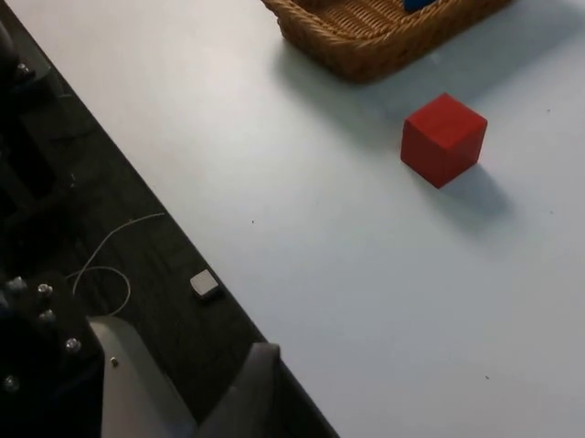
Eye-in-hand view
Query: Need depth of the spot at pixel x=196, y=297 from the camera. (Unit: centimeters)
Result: 131.6 cm
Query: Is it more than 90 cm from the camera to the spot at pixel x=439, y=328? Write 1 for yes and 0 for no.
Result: 0
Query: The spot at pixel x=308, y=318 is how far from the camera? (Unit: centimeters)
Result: 42.4 cm
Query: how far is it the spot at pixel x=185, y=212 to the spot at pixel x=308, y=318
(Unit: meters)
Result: 0.156 m
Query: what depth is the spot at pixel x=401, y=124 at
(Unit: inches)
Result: 21.2 in
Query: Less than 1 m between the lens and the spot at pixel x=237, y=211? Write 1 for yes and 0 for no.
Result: 1
